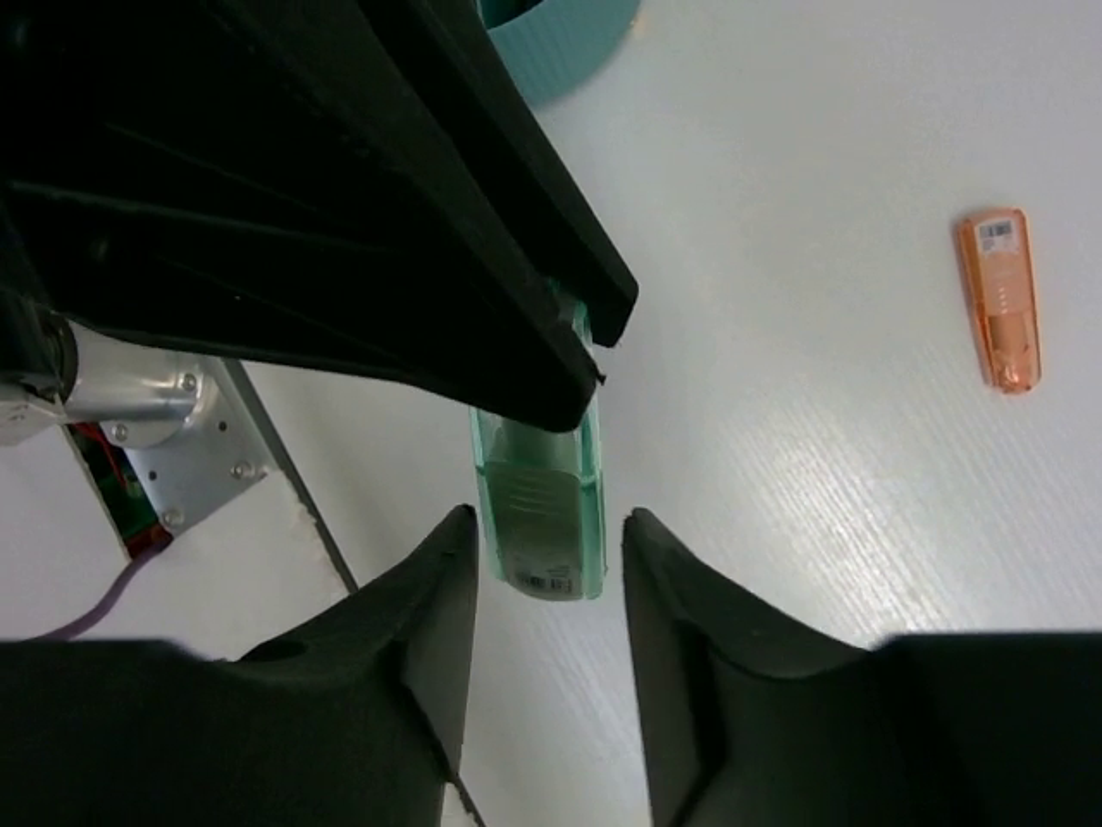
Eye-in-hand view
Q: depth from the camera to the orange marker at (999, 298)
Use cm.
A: 30.6 cm
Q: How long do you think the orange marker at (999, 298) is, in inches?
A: 3.4 in
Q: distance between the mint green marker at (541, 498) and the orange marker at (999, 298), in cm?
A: 27.5 cm
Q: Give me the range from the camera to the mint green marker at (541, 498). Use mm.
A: 136 mm
